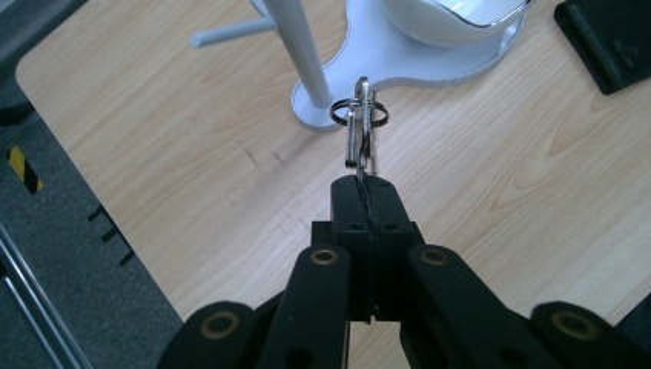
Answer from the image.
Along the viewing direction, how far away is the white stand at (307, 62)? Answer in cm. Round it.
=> 24
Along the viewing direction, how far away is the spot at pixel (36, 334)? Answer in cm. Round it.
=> 101
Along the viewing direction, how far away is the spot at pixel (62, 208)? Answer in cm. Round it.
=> 107
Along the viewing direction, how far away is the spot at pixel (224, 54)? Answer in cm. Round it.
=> 35
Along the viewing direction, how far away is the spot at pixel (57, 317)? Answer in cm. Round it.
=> 101
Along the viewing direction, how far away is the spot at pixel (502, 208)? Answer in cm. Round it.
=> 29
